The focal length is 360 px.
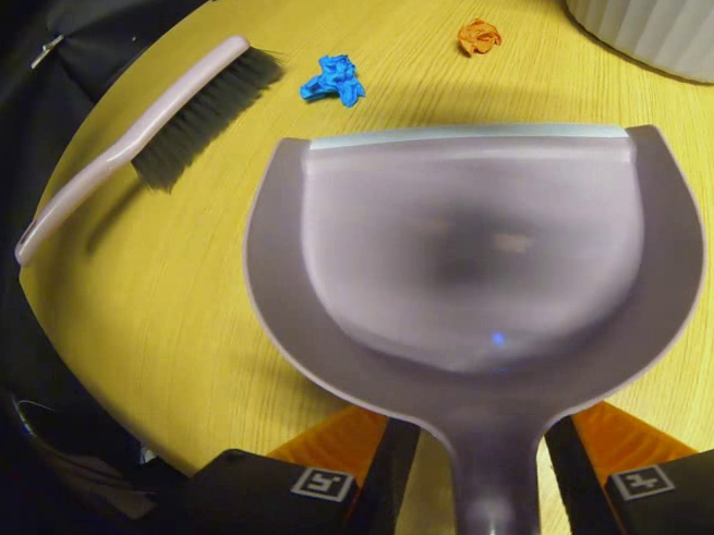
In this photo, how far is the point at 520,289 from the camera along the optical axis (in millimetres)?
142

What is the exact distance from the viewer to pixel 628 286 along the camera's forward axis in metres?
0.119

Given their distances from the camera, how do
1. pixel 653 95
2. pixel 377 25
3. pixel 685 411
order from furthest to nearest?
pixel 377 25, pixel 653 95, pixel 685 411

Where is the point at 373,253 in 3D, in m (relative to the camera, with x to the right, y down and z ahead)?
(0.008, -0.008, 0.168)

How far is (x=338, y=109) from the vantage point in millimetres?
218

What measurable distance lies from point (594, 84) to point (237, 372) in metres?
0.314

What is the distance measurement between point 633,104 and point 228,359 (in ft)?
1.059

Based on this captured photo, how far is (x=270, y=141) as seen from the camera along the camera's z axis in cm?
22.7

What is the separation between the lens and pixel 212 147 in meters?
0.246

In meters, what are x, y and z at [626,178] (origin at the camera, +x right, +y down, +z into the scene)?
(0.126, -0.049, 0.125)

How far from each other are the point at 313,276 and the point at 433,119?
0.128 meters

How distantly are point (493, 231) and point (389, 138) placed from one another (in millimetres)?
73

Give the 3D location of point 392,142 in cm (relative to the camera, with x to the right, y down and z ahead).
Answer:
(1.5, -6.9, 16.1)

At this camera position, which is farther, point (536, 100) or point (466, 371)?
point (536, 100)

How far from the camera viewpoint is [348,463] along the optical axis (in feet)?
0.313

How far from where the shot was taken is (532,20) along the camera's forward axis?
19.7cm

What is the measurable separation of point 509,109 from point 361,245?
13.4 cm

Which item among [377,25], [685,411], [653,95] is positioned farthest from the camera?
[377,25]

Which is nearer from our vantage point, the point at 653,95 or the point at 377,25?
the point at 653,95

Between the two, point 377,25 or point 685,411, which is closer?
point 685,411

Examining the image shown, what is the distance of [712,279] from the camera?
0.381 ft

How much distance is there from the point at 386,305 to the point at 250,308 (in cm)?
8.5

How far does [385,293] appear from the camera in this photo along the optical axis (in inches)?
6.42
